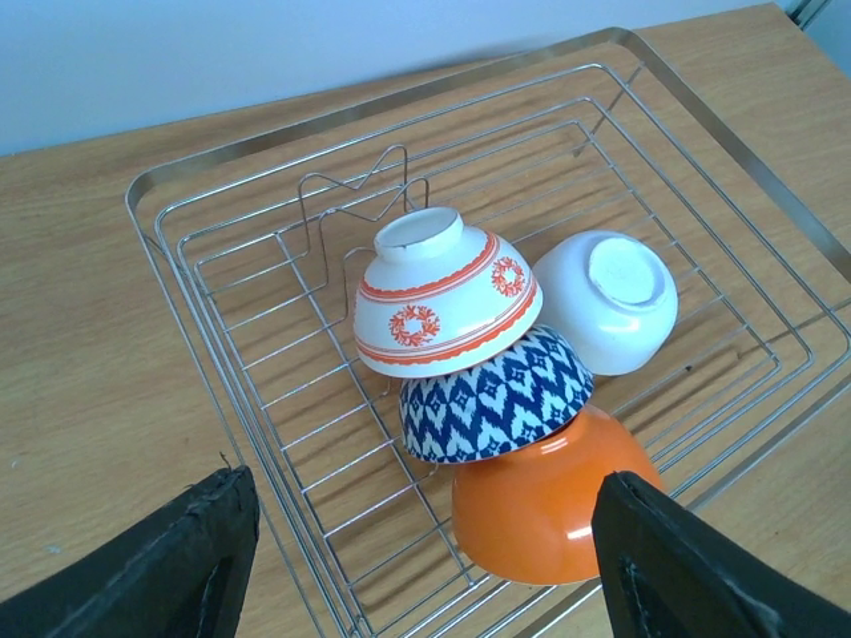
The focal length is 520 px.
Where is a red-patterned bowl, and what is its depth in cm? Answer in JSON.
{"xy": [446, 299], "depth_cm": 26.1}
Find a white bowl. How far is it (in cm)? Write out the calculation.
Position in the image: (610, 299)
Edge pixels: (556, 247), (659, 347)
Span in the image = sqrt((659 - 556)^2 + (347 - 247)^2) = 144 px
Real span: about 10.0 cm
Depth = focal length * real span / span in the image = 520 * 10.0 / 144 = 36.1 cm
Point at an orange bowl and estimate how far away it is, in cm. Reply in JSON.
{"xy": [545, 511], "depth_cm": 24.2}
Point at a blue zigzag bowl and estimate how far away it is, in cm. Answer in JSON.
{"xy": [495, 395], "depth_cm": 25.8}
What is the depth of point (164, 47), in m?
0.390
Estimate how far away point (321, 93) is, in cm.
48.9
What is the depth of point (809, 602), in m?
0.053
